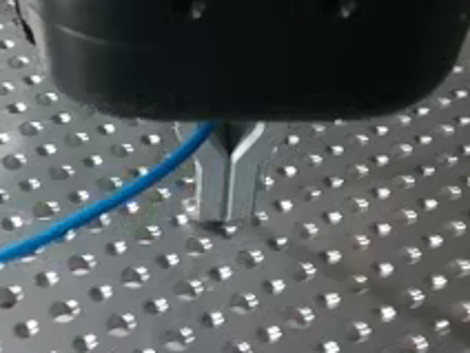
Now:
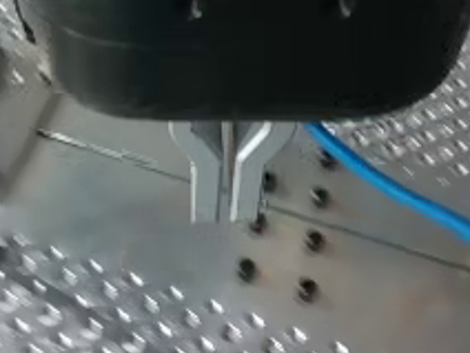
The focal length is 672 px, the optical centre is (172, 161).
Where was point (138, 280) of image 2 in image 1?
out of view
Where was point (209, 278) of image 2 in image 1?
out of view
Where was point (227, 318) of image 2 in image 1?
out of view
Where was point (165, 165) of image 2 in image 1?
out of view
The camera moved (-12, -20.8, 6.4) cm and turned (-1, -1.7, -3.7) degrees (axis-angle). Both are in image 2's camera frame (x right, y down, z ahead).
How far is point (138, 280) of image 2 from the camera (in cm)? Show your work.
Match in image 1: out of view, so can't triangulate
Estimated depth ≈ 32.3 cm
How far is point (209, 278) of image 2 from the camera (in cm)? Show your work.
Match in image 1: out of view, so can't triangulate
Estimated depth ≈ 32.9 cm
